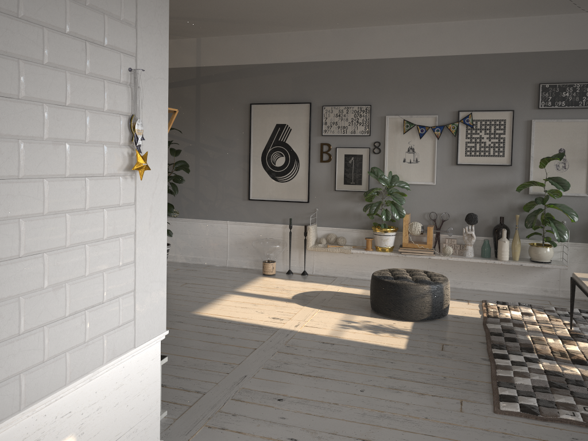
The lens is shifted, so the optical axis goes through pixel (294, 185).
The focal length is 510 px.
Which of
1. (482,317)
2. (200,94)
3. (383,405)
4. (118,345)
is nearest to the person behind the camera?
(118,345)

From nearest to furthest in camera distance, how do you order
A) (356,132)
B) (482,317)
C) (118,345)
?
(118,345) → (482,317) → (356,132)

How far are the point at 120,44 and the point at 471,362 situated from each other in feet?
10.1

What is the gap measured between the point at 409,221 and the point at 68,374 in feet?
15.0

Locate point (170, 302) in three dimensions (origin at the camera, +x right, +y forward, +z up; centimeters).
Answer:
(-119, 492, -113)

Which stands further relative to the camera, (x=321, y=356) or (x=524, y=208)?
(x=524, y=208)

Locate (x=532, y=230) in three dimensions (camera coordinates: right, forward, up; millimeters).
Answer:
(2587, 5522, -487)

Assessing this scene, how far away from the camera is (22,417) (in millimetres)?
1588

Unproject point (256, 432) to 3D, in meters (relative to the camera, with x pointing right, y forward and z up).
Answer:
(-0.19, 2.60, -1.26)

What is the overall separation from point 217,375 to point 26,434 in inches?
68.8

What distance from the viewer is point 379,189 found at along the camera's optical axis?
565cm

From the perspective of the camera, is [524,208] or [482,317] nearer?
[482,317]

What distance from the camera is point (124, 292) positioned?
2.04m

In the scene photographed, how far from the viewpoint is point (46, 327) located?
1.66m

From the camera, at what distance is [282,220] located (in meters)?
6.43

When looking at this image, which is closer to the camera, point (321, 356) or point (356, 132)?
point (321, 356)

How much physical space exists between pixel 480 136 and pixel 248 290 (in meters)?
3.05

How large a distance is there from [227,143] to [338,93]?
159cm

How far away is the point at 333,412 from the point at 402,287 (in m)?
1.84

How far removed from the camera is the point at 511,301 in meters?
5.24

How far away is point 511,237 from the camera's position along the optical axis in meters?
5.59

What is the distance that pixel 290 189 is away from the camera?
6359 mm

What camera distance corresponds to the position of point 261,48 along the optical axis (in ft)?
21.1
